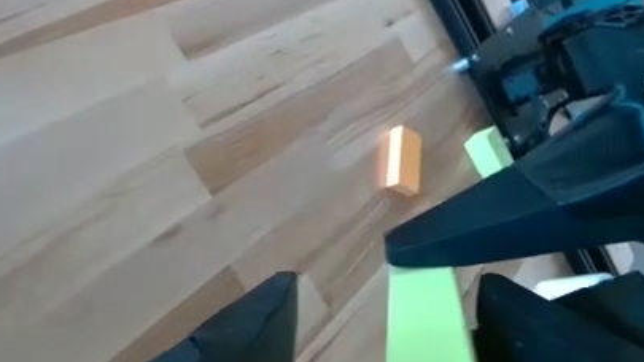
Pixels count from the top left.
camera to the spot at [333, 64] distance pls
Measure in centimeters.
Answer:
47.8 centimeters
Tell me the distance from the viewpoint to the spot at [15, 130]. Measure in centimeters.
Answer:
30.6 centimeters
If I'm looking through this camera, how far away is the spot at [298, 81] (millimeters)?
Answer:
447 millimeters
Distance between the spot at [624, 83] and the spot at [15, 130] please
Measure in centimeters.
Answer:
31.0 centimeters
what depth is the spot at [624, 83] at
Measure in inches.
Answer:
4.8 inches
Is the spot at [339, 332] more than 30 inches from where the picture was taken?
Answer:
Nope
